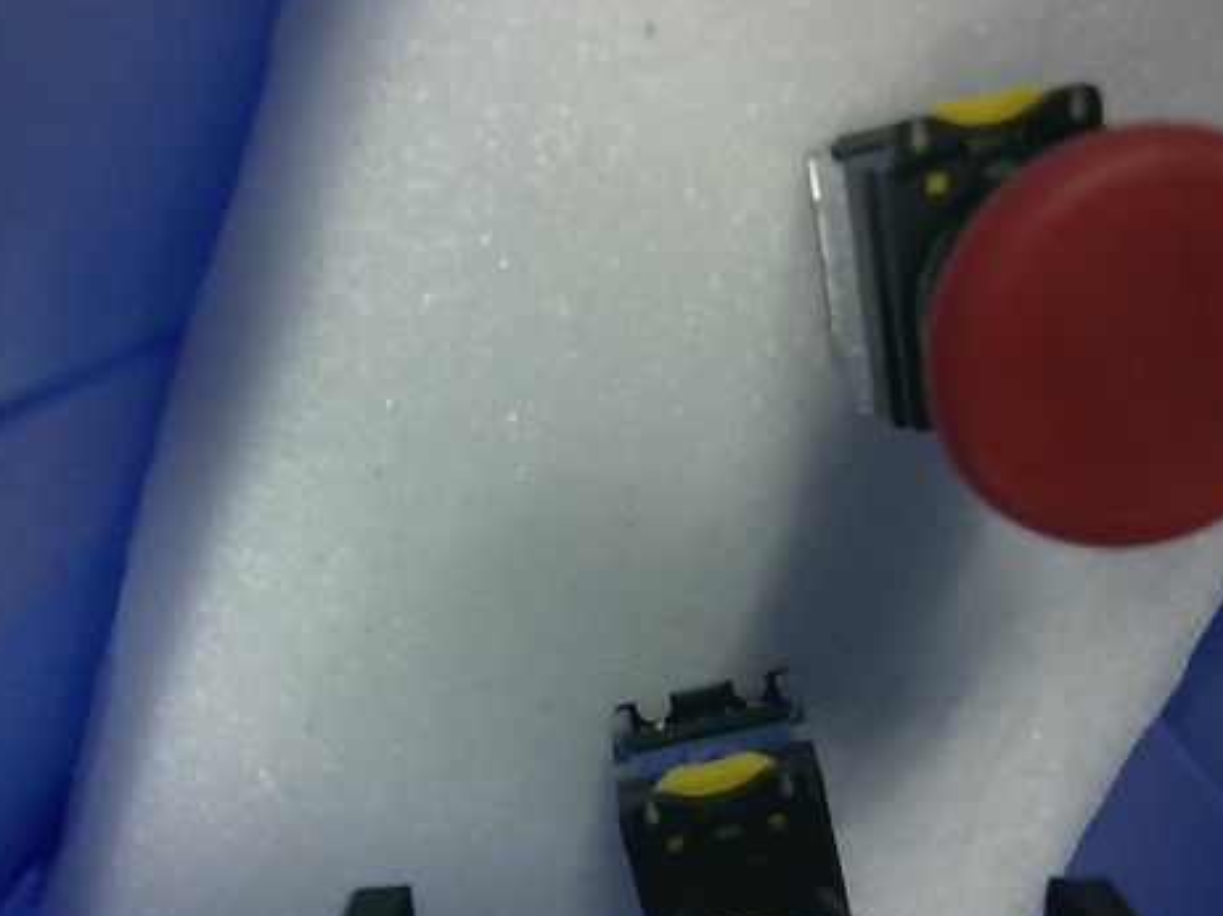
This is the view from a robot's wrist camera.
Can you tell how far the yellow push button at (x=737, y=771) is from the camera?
Approximately 164 millimetres.

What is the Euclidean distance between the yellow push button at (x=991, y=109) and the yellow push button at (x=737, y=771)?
Approximately 89 millimetres.

